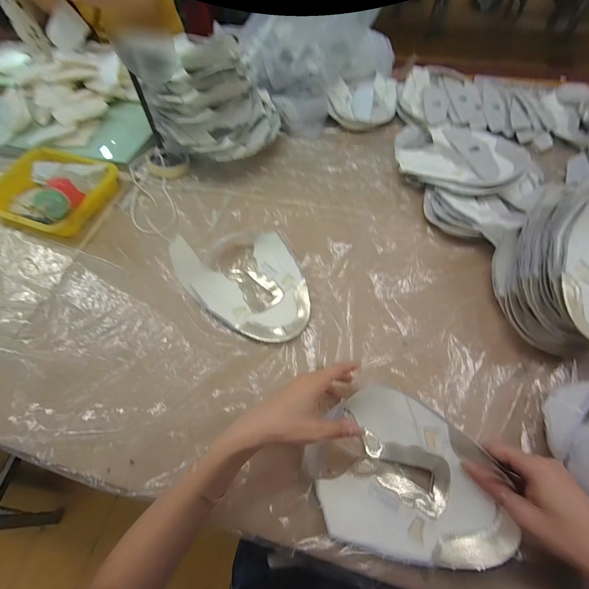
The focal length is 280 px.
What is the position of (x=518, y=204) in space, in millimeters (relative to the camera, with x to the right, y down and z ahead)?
(413, -165, 511)

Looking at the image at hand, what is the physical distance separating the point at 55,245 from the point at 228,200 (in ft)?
1.141

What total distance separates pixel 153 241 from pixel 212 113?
0.262 metres

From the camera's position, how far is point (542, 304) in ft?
1.254

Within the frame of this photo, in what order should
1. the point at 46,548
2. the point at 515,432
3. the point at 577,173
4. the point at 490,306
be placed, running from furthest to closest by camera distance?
1. the point at 46,548
2. the point at 577,173
3. the point at 490,306
4. the point at 515,432

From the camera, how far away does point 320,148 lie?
2.141 ft

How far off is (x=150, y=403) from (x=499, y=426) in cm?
46.8

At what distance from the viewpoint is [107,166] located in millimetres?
586

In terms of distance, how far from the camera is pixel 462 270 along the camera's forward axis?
464mm

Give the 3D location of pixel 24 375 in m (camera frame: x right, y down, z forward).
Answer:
(-0.414, 0.125, 0.427)

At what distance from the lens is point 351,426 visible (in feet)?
1.008

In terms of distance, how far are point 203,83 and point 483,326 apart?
60.8 centimetres

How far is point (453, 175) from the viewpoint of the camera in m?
0.534

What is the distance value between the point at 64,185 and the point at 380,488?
0.710m

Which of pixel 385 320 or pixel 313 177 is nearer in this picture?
pixel 385 320

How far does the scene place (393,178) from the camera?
23.43 inches

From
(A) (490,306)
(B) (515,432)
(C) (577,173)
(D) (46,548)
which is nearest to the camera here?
(B) (515,432)

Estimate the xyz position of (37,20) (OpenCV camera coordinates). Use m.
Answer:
(-0.672, -0.719, 0.728)

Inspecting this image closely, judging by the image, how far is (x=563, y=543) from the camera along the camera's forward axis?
0.233m

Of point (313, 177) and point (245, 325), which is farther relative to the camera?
point (313, 177)

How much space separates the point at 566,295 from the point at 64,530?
1.469 metres

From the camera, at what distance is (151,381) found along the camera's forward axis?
1.352ft
